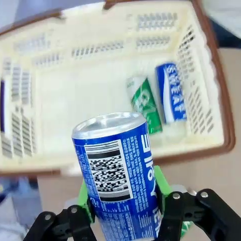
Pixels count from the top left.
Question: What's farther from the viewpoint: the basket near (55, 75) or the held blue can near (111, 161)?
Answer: the basket

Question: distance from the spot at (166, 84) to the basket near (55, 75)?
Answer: around 28.6 centimetres

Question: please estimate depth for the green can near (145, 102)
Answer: around 37.7 centimetres

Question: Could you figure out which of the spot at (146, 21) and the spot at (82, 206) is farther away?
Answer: the spot at (146, 21)

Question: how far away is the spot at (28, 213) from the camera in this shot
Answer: around 122.2 centimetres

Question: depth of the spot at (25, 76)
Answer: around 38.7 centimetres

